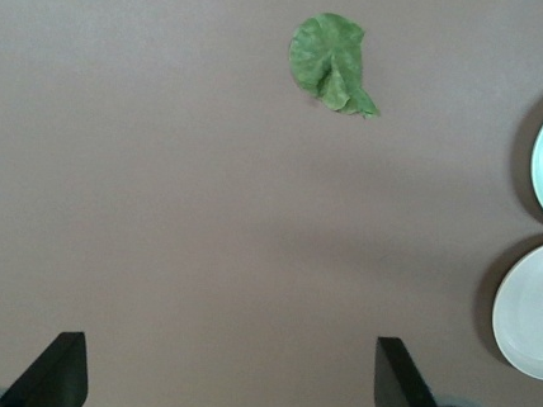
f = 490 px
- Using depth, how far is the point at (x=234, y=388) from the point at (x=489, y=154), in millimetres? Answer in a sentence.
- I'd say 448mm.
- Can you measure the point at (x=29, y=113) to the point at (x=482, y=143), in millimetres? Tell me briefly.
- 547mm
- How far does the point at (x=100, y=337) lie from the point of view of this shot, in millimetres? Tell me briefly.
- Looks like 645mm.
